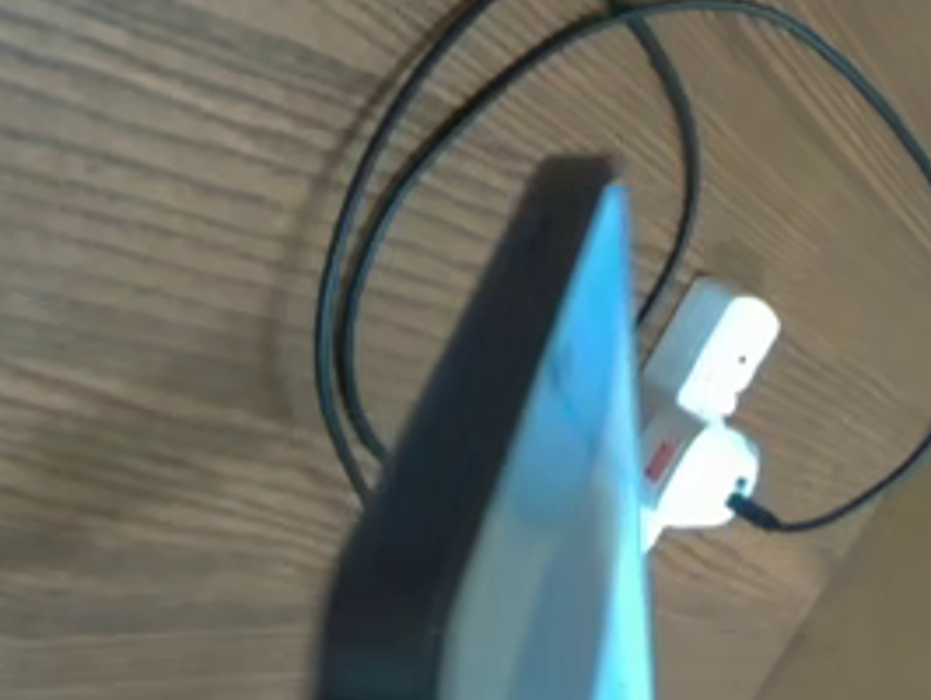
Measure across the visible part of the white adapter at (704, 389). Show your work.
Physical span ≈ 11.1 cm
Edges: (684, 528), (720, 285)
Span in the image = sqrt((720 - 684)^2 + (528 - 285)^2) = 246 px
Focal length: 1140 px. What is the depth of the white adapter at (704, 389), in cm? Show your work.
Distance from the camera = focal length * physical span / span in the image = 1140 * 11.1 / 246 = 51.4 cm
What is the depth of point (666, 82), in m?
0.443
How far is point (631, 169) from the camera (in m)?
0.454
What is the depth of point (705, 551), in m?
0.681
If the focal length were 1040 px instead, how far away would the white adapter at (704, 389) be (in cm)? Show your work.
Distance from the camera = focal length * physical span / span in the image = 1040 * 11.1 / 246 = 46.9 cm
